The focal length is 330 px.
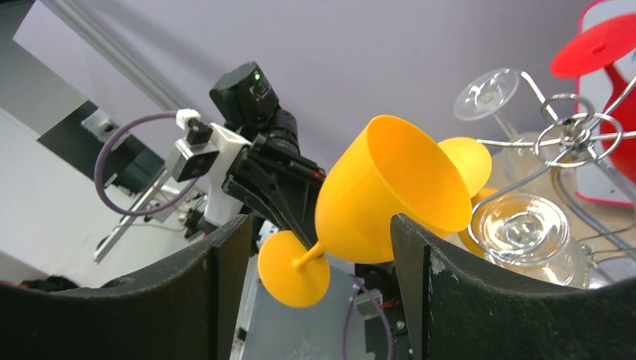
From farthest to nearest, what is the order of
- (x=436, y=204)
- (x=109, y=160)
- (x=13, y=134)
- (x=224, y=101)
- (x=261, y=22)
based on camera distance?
1. (x=13, y=134)
2. (x=109, y=160)
3. (x=261, y=22)
4. (x=224, y=101)
5. (x=436, y=204)

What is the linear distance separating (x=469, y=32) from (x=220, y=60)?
51.0cm

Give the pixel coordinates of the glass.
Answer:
(390,191)

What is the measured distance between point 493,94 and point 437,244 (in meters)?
0.295

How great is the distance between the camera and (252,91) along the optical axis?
0.368 metres

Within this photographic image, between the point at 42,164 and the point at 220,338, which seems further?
the point at 42,164

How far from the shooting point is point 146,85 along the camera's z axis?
70.6 cm

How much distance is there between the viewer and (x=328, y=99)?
73.2 cm

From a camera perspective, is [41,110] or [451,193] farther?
[41,110]

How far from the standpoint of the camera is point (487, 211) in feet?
0.807

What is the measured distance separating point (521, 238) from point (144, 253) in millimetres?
2954

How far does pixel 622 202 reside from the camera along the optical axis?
0.477 meters

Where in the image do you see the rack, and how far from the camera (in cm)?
(574, 135), 25.7 cm

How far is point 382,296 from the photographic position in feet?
2.120

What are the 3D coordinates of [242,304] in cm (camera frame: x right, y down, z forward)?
(-24.2, 35.5, 96.4)

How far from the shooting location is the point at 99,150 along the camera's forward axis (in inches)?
40.99

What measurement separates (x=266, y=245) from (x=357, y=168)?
0.475 ft

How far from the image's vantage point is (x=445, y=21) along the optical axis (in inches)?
24.22

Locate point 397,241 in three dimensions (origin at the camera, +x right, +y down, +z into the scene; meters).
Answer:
(0.030, 0.023, 0.134)
